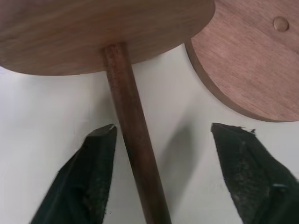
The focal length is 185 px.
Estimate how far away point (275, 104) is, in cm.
12.6
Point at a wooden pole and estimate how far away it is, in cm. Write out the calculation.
Location: (133, 140)
Opposite edges: (123, 138), (148, 132)
Size in the image = sqrt((148 - 123)^2 + (138 - 132)^2) = 26 px
Physical size ≈ 1.2 cm
Distance from the camera = focal length * physical size / size in the image = 185 * 1.2 / 26 = 8.5 cm
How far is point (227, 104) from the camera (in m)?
0.132
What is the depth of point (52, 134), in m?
0.121
